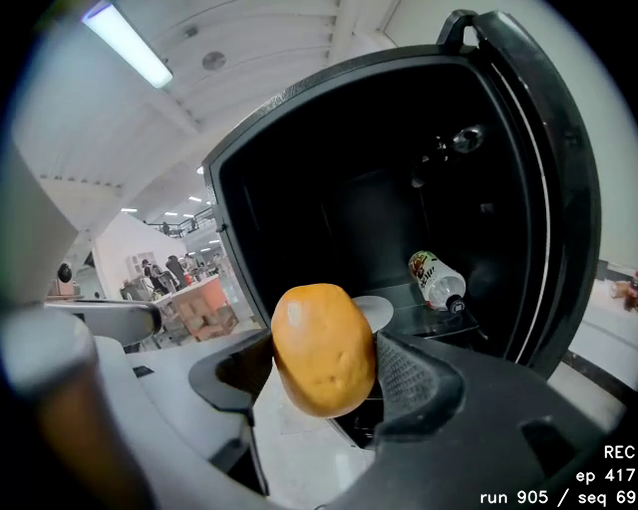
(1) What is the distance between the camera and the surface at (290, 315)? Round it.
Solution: 9 centimeters.
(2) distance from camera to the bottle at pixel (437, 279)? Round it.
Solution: 23 centimeters.
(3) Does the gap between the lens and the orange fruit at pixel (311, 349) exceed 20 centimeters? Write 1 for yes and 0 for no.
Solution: 0
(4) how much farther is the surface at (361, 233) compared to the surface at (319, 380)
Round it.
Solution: 35 centimeters.
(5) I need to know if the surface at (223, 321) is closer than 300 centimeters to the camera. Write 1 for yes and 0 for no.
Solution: 1
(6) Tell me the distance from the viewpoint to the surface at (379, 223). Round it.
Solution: 40 centimeters.
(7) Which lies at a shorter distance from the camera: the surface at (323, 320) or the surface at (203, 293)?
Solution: The surface at (323, 320).
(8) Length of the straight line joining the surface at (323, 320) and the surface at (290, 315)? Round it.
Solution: 2 centimeters.
